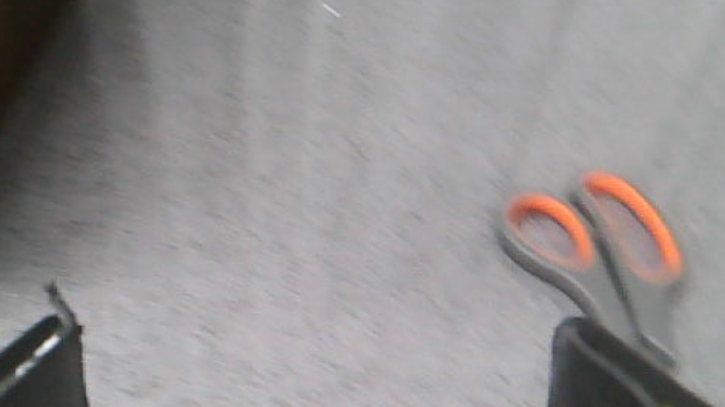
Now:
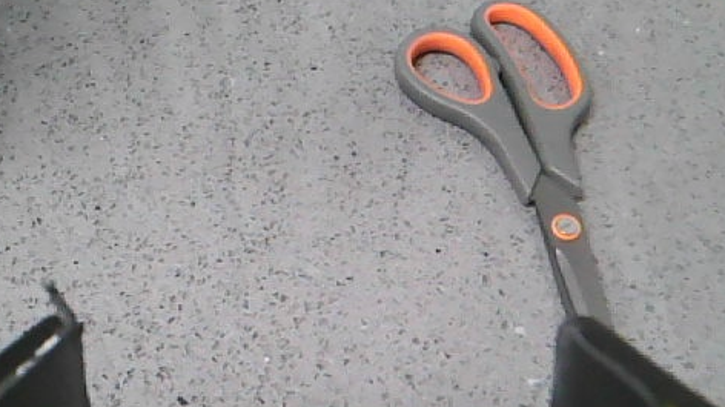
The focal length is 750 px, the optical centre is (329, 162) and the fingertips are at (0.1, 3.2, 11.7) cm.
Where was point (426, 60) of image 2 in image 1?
[526, 221]
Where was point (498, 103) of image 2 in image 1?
[595, 268]
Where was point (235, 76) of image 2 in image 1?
[347, 219]
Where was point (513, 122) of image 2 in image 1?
[610, 287]
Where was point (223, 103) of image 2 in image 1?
[334, 243]
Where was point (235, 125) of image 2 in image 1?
[343, 264]
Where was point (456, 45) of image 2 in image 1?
[556, 209]
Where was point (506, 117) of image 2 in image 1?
[602, 282]
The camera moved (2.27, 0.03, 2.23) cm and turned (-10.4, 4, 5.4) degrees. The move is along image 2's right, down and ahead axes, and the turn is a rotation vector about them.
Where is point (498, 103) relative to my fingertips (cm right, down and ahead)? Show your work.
In image 1: (595, 268)
Lens distortion: small
Corrected for the turn = (595, 268) rotated by (10.4, -4, -5.4) degrees = (538, 108)
Disparity in x = 538 - 498 = 40 px
Pixels from centre = 538 - 329 = 209 px
Depth = (focal length * move right - pixels from centre * move ahead) / disparity = (750 * 2.27 - 209 * 2.23) / 40 = (1702.5 - 466.07) / 40 = 1236.43 / 40 = 30.9 cm
Right of the camera = (x - centre x) * depth / focal length = (498 - 329) * 30.9 / 750 = 7.0 cm
Down from the camera = (y - centre y) * depth / focal length = (103 - 162) * 30.9 / 750 = -2.4 cm
From the fingertips = (right, down, depth) - fingertips = (7.0, -2.4, 30.9) - (0.1, 3.2, 11.7) = (6.9, -5.6, 19.2) cm
Between the fingers? no
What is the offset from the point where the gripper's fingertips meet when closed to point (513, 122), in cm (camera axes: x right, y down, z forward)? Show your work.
In image 1: (610, 287)
Lens distortion: small
Corrected for the turn = (610, 287) rotated by (10.4, -4, -5.4) degrees = (553, 125)
Disparity in x = 553 - 513 = 40 px
Pixels from centre = 553 - 329 = 224 px
Depth = (focal length * move right - pixels from centre * move ahead) / disparity = (750 * 2.27 - 224 * 2.23) / 40 = (1702.5 - 499.52) / 40 = 1202.98 / 40 = 30.1 cm
Right of the camera = (x - centre x) * depth / focal length = (513 - 329) * 30.1 / 750 = 7.4 cm
Down from the camera = (y - centre y) * depth / focal length = (122 - 162) * 30.1 / 750 = -1.6 cm
From the fingertips = (right, down, depth) - fingertips = (7.4, -1.6, 30.1) - (0.1, 3.2, 11.7) = (7.3, -4.8, 18.4) cm
Between the fingers? no
